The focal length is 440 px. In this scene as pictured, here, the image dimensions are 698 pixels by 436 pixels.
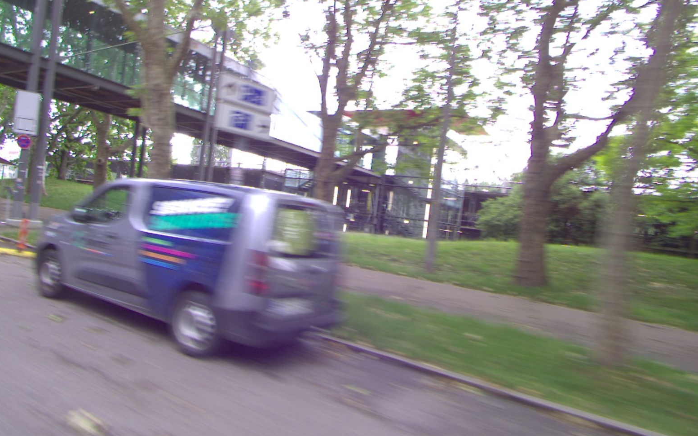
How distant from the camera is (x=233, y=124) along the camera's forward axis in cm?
813

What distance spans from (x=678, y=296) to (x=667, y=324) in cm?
346

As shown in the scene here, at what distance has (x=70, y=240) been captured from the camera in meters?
5.76

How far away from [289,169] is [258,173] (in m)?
9.07

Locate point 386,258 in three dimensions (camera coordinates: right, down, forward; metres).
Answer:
(1.37, 1.43, 16.26)

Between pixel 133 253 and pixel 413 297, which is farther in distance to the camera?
pixel 413 297

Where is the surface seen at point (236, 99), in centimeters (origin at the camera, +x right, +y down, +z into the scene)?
(-208, -212, 813)

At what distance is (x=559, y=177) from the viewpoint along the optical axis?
12.0 metres

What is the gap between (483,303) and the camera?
10.2m

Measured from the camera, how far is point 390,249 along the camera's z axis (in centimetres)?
1798

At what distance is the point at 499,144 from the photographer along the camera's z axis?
63.8 ft

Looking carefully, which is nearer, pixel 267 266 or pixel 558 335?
pixel 267 266

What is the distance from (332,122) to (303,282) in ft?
39.7

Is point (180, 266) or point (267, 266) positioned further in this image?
point (180, 266)

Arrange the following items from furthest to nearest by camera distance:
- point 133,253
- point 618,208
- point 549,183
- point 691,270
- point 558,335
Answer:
point 691,270, point 549,183, point 558,335, point 618,208, point 133,253

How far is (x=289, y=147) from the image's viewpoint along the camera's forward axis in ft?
79.3

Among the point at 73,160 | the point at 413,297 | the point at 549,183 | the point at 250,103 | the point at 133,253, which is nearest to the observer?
the point at 133,253

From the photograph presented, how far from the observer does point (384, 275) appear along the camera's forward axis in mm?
12712

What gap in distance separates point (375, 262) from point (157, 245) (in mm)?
10225

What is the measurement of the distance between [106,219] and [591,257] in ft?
53.0

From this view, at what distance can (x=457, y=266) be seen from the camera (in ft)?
50.6

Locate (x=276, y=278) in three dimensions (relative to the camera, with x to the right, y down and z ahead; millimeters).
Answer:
(-715, 572, 4354)

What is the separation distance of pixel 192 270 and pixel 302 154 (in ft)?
76.1
